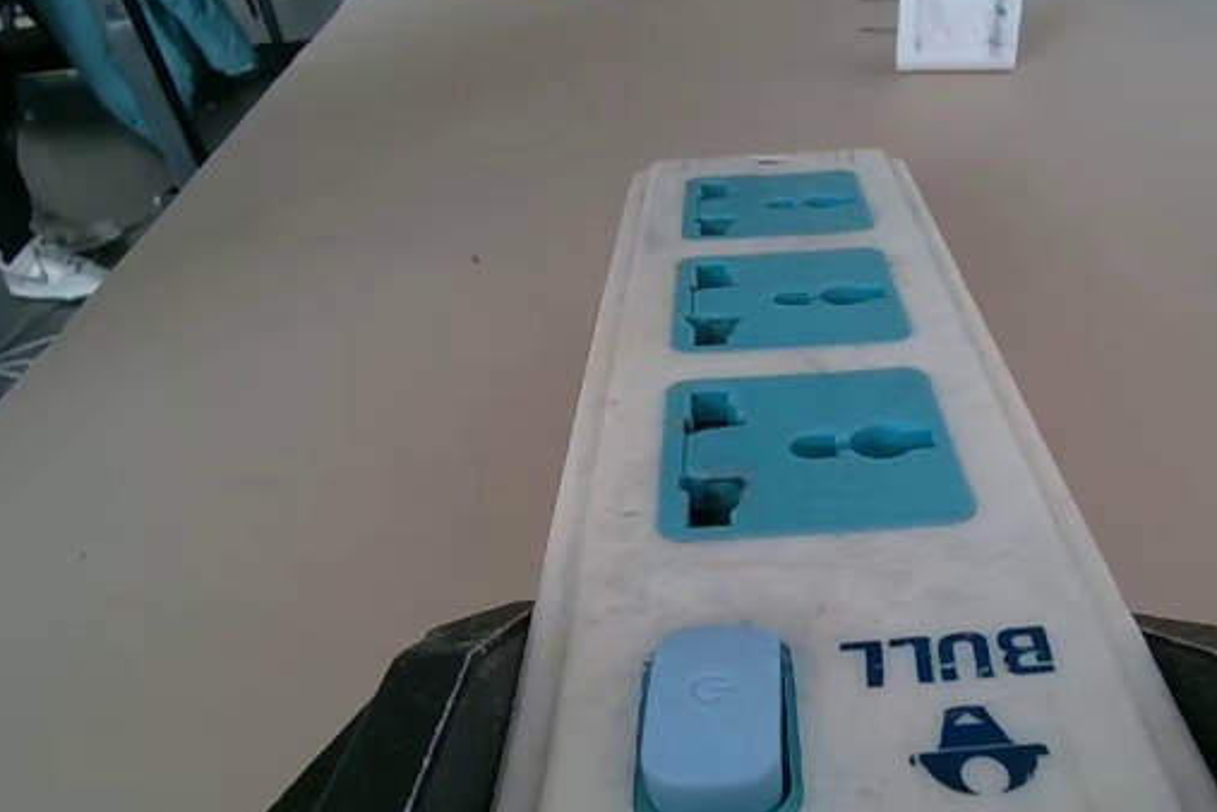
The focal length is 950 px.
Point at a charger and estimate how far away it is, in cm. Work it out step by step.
Position in the image: (958, 18)
Endpoints: (898, 19), (1021, 19)
Size in the image = 1021 - 898 = 123 px
True size: about 4.5 cm
Depth = focal length * true size / size in the image = 950 * 4.5 / 123 = 34.8 cm
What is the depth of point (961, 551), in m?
0.091
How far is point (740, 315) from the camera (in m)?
0.134
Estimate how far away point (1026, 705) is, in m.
0.077
